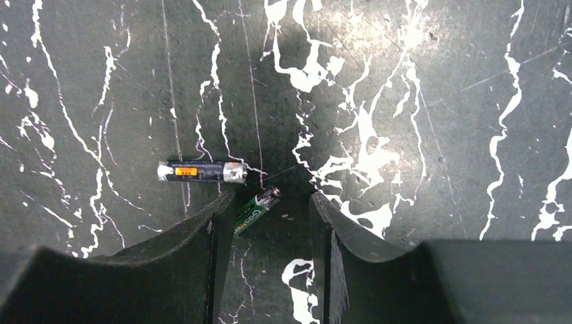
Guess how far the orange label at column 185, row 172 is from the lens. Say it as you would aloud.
six inches
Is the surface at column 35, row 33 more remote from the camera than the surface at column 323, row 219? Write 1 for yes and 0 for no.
1
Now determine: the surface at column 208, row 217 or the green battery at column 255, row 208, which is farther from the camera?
the green battery at column 255, row 208
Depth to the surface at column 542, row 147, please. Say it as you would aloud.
five inches
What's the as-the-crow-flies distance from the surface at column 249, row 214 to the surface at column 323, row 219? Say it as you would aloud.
two inches
